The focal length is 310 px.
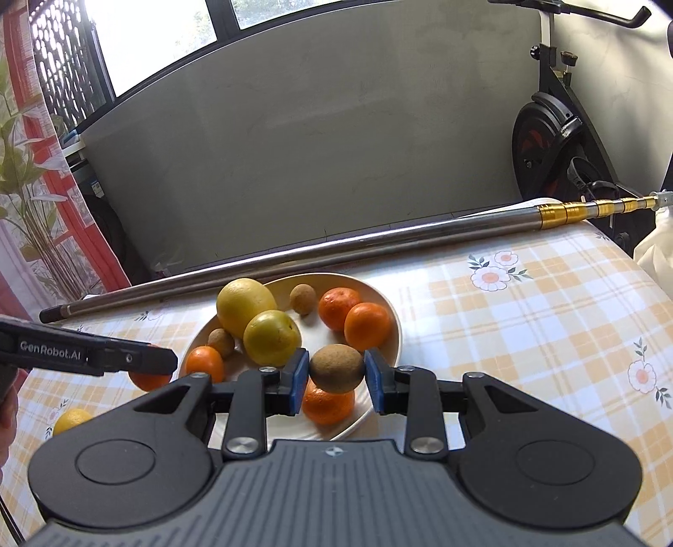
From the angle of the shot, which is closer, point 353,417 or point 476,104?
point 353,417

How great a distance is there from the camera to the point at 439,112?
109.4cm

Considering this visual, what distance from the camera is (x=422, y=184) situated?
1290 millimetres

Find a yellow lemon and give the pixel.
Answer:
[71,420]

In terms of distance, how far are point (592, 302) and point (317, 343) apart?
0.838ft

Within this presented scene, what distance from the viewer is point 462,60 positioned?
37.51 inches

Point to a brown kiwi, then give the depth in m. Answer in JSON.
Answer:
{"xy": [337, 367], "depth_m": 0.121}

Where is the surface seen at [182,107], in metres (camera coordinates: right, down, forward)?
(-0.664, -0.747, 1.112)

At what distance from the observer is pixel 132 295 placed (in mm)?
423

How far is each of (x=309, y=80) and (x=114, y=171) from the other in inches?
42.67

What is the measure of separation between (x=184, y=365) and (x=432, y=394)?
24.1 centimetres

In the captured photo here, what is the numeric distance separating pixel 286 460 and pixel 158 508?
0.026 m

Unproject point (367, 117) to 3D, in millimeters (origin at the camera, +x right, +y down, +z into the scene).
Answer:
(133, -643, 1137)

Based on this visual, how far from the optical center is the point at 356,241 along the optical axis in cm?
35.4

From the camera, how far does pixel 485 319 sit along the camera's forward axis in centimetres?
24.1

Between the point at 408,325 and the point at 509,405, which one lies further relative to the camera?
the point at 408,325

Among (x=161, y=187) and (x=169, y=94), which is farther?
(x=161, y=187)

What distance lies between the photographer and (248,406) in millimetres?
74

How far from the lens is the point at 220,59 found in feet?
3.255
